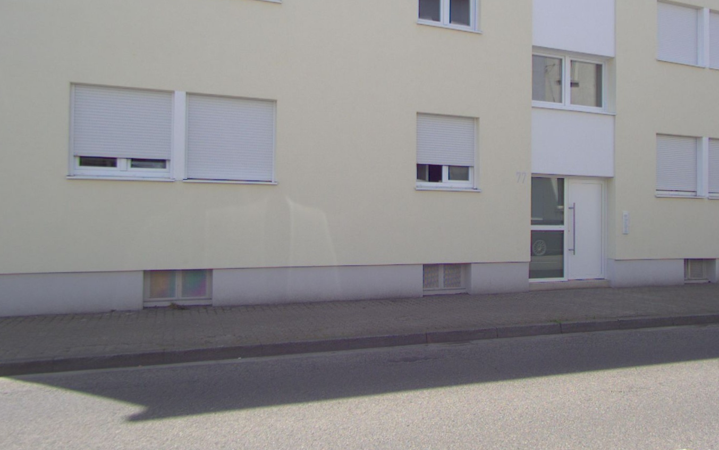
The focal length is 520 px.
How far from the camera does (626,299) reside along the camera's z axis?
799 centimetres

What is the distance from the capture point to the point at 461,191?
9301mm

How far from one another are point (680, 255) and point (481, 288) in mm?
5943

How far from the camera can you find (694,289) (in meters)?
8.98

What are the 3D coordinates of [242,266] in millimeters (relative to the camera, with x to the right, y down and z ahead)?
(-1808, 598, 8126)

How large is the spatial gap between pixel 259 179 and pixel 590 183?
6767 millimetres

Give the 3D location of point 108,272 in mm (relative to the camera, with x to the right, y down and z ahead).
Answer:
(-3541, 633, 7501)

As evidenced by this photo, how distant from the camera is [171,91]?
765 centimetres

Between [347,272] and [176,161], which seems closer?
[176,161]

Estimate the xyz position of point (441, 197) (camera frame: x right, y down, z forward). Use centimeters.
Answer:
(143, -48, 918)

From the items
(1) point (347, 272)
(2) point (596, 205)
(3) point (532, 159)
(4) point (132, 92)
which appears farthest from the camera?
(2) point (596, 205)

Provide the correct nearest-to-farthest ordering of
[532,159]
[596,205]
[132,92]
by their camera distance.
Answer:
[132,92] → [532,159] → [596,205]

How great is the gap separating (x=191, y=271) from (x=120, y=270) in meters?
1.00

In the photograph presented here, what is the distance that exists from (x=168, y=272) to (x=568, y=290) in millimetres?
6358

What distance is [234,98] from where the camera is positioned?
806 centimetres

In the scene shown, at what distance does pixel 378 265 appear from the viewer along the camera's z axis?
8863 millimetres

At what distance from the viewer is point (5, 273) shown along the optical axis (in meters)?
7.12

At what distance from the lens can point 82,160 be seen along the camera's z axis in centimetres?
730

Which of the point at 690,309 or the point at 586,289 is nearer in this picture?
the point at 690,309

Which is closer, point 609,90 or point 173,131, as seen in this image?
point 173,131

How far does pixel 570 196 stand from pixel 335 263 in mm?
5103

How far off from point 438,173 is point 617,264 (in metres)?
4.45

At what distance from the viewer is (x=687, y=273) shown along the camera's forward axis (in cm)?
1122
